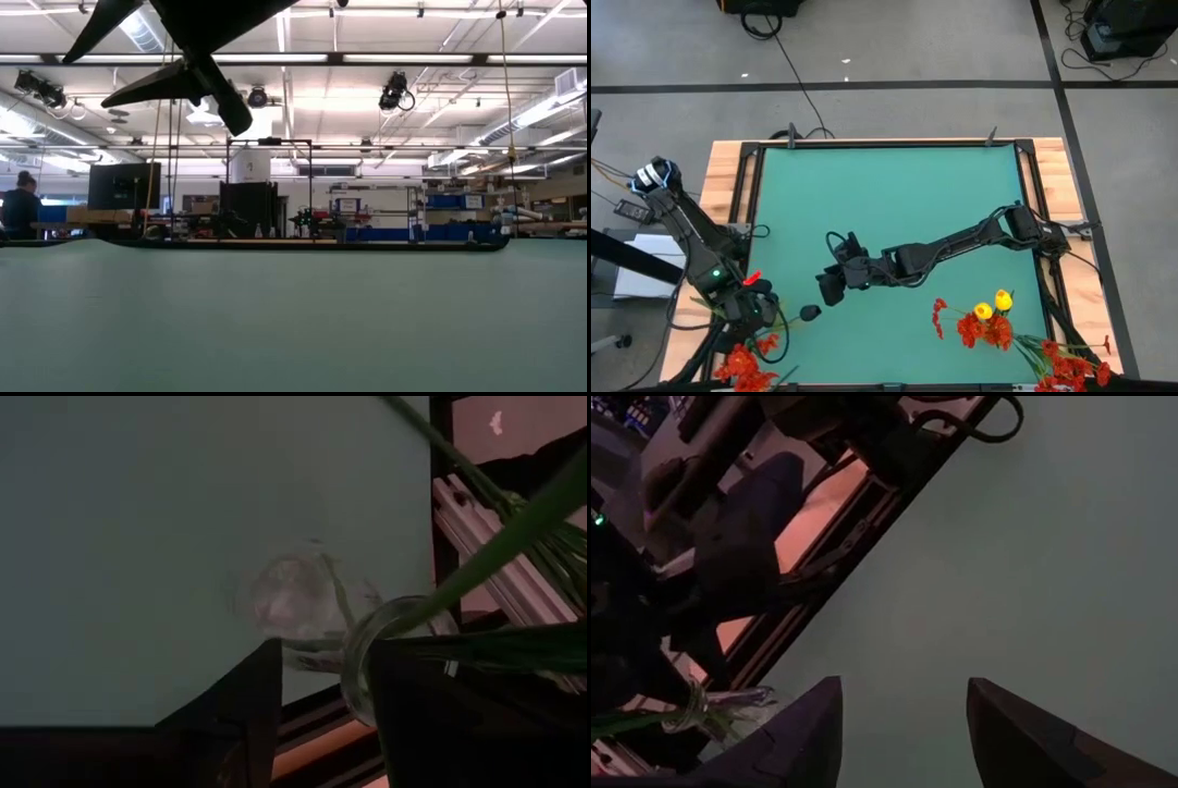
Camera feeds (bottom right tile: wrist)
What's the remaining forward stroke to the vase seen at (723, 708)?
177 mm
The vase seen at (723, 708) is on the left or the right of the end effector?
Left
